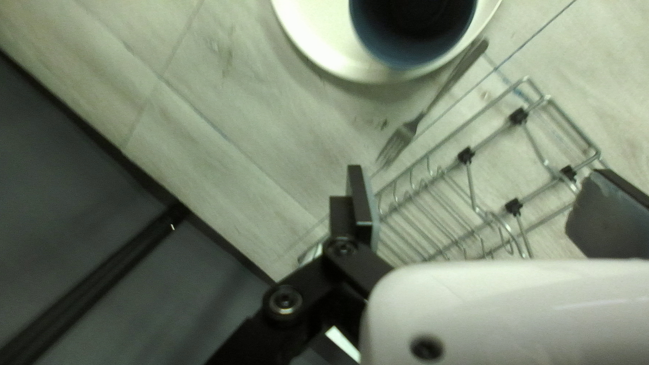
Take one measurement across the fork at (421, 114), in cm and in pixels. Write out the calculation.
Actual size ≈ 18.5 cm
Endpoints: (380, 162), (486, 40)
Size in the image = √((486 − 380)² + (162 − 40)²) = 162 px
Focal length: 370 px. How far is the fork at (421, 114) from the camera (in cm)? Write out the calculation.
Depth = focal length × actual size ÷ size in the image = 370 × 18.5 ÷ 162 = 42.3 cm
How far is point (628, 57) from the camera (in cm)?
36.2
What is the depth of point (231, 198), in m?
0.58
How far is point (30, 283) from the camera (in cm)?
47.3
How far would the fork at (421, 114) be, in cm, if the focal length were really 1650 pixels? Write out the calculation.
Depth = focal length × actual size ÷ size in the image = 1650 × 18.5 ÷ 162 = 188.4 cm
